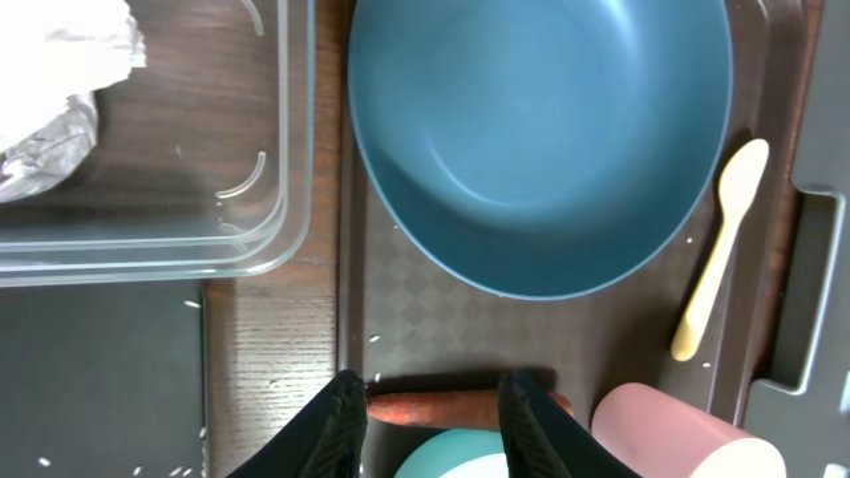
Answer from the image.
Operator: how much further forward from the jaw tips to the dark-blue bowl located at column 541, row 106
Roughly is fine.
Robot: 0.19 meters.
Operator: What's the along-axis gap between the gripper tips and the yellow spoon located at column 745, row 167? Roughly is fine.
Robot: 0.21 meters.
Operator: Tell me how much farther the gripper must advance to line up with the carrot located at column 426, row 409. Roughly is fine.
Robot: 0.11 meters.
Operator: how far is the dark-blue bowl located at column 541, row 106 off the gripper centerline, left or right? Roughly is fine.
Robot: Right: 0.07 meters.
Operator: You're trying to reach the yellow spoon located at column 745, row 167. Move left or right?
Robot: Right.
